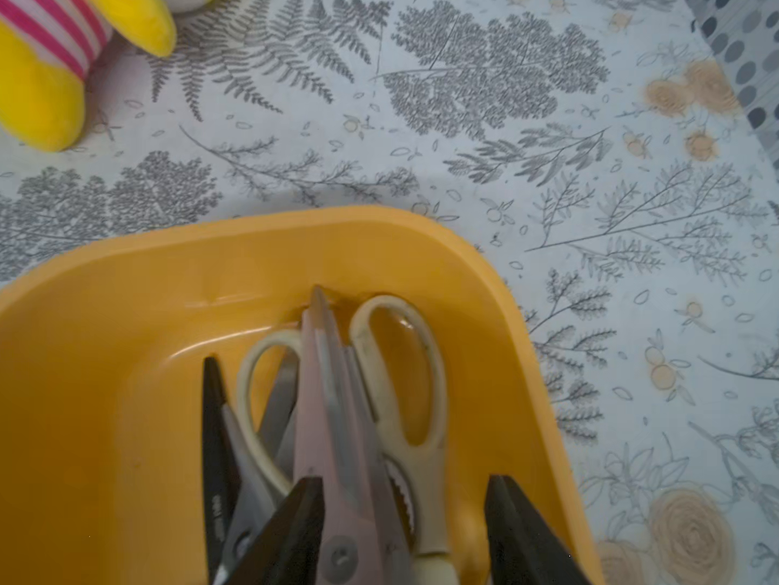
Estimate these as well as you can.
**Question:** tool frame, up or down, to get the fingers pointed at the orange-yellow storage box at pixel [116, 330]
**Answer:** up

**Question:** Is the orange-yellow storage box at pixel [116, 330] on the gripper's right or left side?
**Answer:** left

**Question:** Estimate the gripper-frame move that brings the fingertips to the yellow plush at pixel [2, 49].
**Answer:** left: 15.9 centimeters, then up: 10.2 centimeters, then forward: 10.2 centimeters

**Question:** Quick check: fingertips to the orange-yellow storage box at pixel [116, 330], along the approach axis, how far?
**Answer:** approx. 4.1 centimeters

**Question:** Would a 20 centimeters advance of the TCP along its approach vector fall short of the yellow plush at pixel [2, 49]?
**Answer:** no

